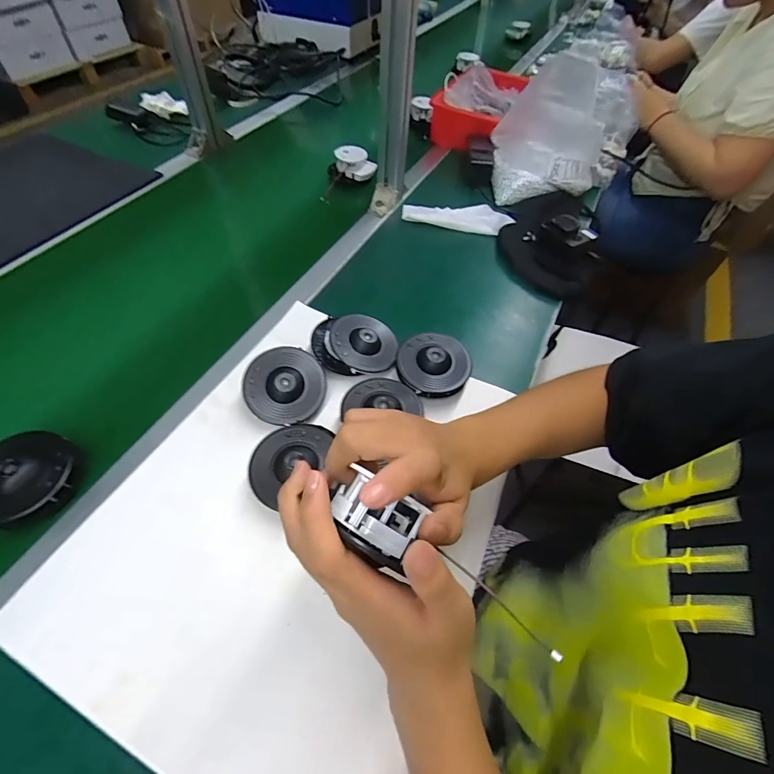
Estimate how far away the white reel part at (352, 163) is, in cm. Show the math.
Opposite edges: (334, 164), (377, 164)
Physical size ~ 8.6 cm
Size in the image = 377 - 334 = 43 px
Focal length ~ 410 px
Depth = focal length * physical size / size in the image = 410 * 8.6 / 43 = 82.0 cm
